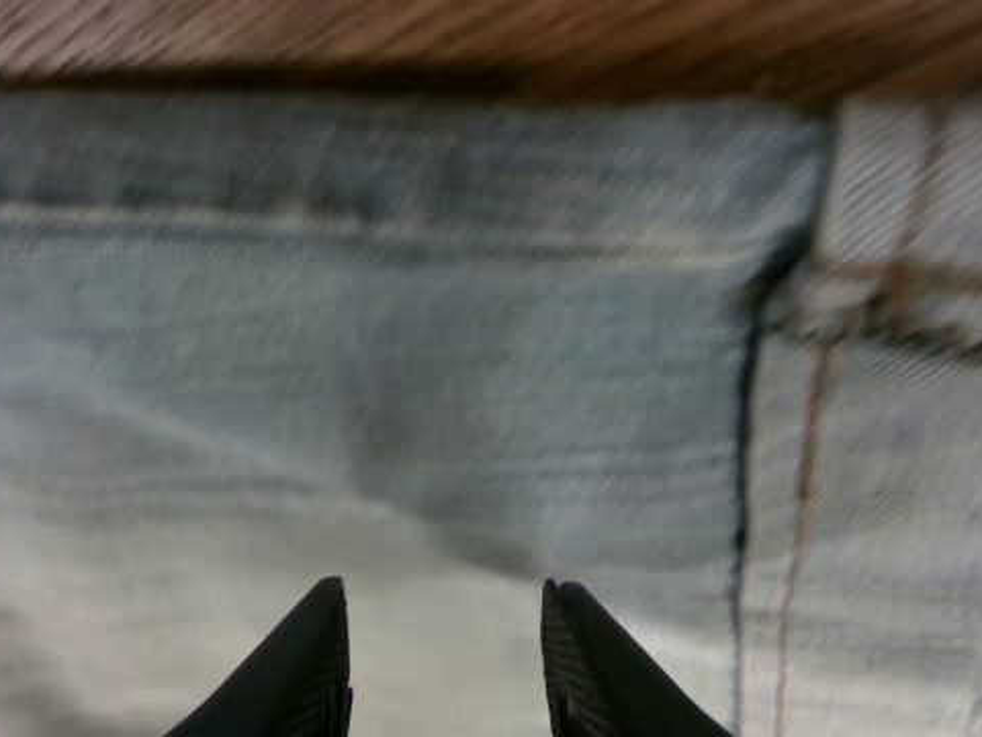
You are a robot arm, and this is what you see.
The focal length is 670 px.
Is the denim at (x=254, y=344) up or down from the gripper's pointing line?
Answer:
up
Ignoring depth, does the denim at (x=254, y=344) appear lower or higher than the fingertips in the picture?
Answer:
higher
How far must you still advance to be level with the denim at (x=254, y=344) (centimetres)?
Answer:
2.1
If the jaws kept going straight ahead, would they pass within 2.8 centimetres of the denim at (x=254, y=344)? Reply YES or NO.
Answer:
NO
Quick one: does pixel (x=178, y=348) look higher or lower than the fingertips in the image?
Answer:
higher
